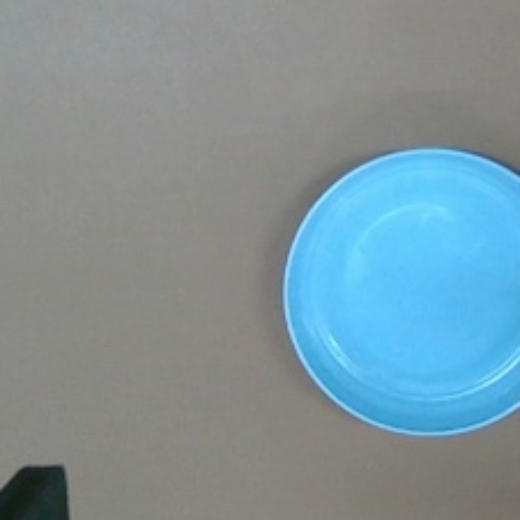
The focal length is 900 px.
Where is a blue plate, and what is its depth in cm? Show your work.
Pixel: (429, 293)
Edges: (431, 148), (431, 436)
Size in pixels = 436 − 148 = 288 px
Actual size ≈ 20.1 cm
Depth = focal length × actual size ÷ size in pixels = 900 × 20.1 ÷ 288 = 62.8 cm
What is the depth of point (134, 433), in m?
0.647
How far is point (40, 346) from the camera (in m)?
0.639
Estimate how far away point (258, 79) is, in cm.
61.6
